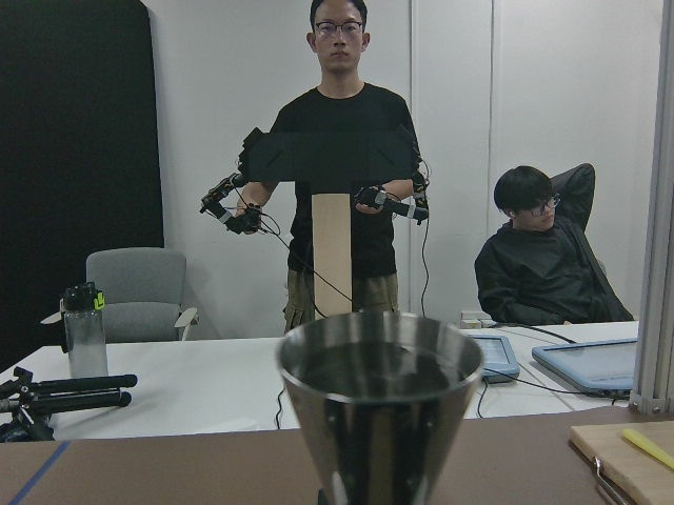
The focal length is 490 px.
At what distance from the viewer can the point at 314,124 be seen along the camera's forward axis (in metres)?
1.603

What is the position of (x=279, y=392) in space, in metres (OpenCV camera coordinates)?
(-0.119, 0.282, 1.004)

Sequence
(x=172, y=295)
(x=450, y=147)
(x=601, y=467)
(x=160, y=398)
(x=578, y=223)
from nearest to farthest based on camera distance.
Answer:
(x=601, y=467) < (x=160, y=398) < (x=578, y=223) < (x=172, y=295) < (x=450, y=147)

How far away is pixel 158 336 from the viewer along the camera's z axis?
2.124m

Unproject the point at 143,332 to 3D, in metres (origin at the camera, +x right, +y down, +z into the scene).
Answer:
(-0.839, 0.337, 2.120)

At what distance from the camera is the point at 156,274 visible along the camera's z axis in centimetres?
220.9

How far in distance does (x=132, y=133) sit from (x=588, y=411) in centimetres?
218.3

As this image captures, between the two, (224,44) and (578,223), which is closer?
(578,223)

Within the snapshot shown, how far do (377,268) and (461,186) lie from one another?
1.161 metres

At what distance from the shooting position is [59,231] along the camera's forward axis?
2254 millimetres

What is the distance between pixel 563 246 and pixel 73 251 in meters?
2.136

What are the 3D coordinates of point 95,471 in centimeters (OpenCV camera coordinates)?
(-28.1, 25.2, 56.7)

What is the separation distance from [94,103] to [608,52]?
101.69 inches

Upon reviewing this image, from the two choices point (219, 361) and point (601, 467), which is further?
point (219, 361)

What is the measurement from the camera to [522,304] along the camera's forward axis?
1821mm

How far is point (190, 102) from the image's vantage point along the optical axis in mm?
2380

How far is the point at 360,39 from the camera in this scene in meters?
1.548

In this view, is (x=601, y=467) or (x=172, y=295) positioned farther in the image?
(x=172, y=295)

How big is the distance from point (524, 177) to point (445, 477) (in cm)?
155.3

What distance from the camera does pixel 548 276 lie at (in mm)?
1810

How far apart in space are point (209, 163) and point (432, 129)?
45.18 inches

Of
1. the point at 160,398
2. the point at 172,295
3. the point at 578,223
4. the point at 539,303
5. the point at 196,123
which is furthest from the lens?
the point at 196,123

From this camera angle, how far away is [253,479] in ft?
1.809
